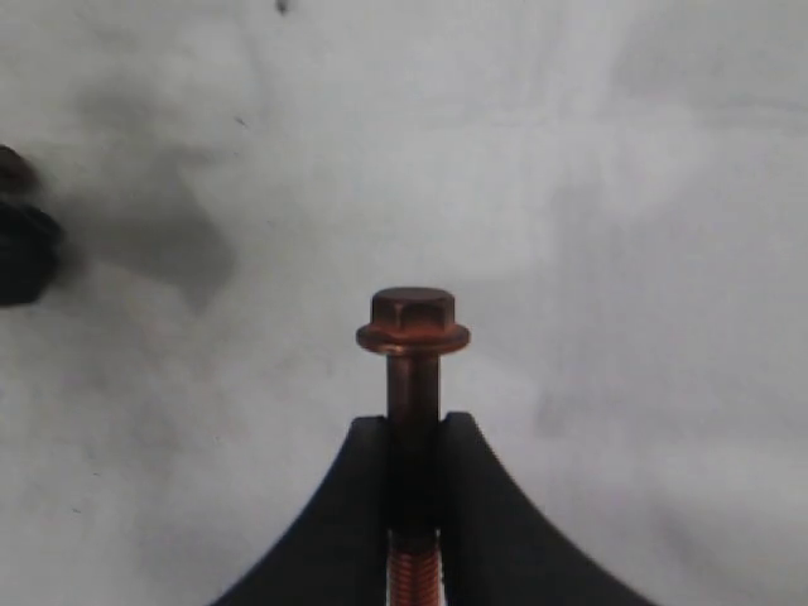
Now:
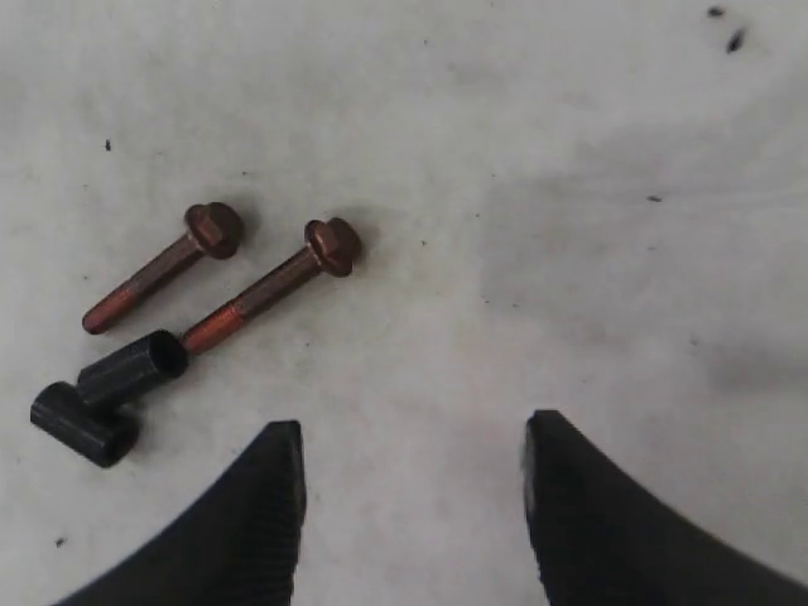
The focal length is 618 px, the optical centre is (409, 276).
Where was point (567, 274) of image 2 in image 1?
[261, 244]
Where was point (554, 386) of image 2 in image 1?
[250, 318]
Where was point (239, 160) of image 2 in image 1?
[58, 185]
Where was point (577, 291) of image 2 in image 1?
[266, 254]
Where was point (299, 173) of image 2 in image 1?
[98, 191]
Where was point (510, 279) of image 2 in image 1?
[227, 250]
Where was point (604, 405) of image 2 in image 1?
[279, 327]
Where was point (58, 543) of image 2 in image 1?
out of view
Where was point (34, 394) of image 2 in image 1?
out of view
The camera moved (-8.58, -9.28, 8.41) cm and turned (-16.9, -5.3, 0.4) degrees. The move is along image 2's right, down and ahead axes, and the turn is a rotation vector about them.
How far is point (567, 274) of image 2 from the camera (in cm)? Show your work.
Same point in image 1: (261, 244)
Lens distortion: small
Corrected for the turn = (261, 244) rotated by (16.9, 5.3, -0.4) degrees = (313, 56)
Parallax in x = 313 − 567 = -254 px
Pixels from centre = 313 − 409 = -96 px
Depth = (focal length × move right − pixels from centre × move ahead) ÷ parallax = (618 × (-8.58) − (-96) × 8.41) ÷ (-254) = (-5302.44 − (-807.36)) ÷ (-254) = -4495.08 ÷ (-254) = 17.7 cm
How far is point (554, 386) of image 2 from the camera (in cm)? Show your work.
Same point in image 1: (250, 318)
Lens distortion: small
Corrected for the turn = (250, 318) rotated by (16.9, 5.3, -0.4) degrees = (307, 135)
Parallax in y = 135 − 386 = -251 px
Pixels from centre = 135 − 276 = -141 px
Depth = (focal length × move down − pixels from centre × move ahead) ÷ parallax = (618 × (-9.28) − (-141) × 8.41) ÷ (-251) = (-5735.04 − (-1185.81)) ÷ (-251) = -4549.23 ÷ (-251) = 18.1 cm
